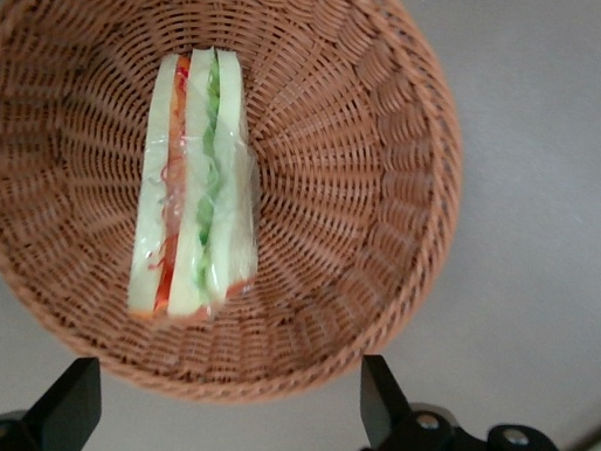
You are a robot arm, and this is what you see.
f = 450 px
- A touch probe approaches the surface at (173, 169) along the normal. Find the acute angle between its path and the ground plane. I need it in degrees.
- 50 deg
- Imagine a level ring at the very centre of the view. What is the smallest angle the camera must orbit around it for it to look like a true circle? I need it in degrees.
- 20 deg
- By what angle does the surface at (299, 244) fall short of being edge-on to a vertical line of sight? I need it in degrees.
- 86 deg
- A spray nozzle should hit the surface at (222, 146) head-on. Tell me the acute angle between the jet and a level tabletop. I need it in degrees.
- 42 deg
